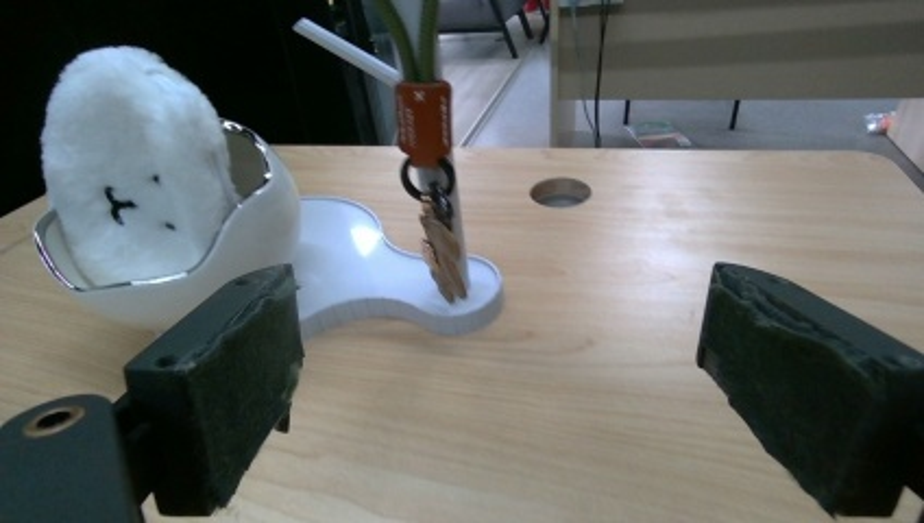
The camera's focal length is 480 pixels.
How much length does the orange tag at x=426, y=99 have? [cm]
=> Approximately 3.6 cm.
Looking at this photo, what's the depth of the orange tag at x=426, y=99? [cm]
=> Approximately 20.1 cm.
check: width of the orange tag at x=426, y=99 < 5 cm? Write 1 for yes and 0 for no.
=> 1
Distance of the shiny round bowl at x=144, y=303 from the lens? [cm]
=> Approximately 24.0 cm.
